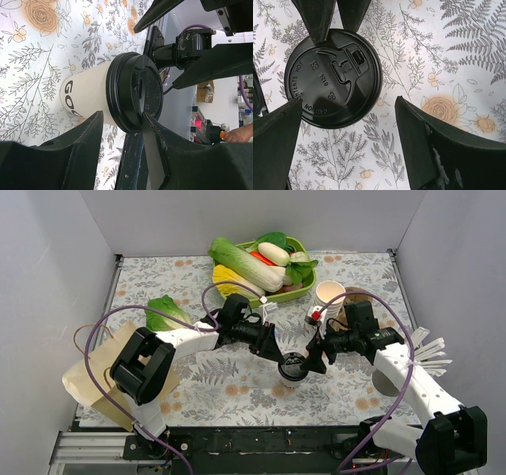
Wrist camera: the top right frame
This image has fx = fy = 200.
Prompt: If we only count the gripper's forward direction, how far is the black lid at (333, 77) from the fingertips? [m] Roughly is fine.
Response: 0.03 m

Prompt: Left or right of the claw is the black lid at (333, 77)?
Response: Left

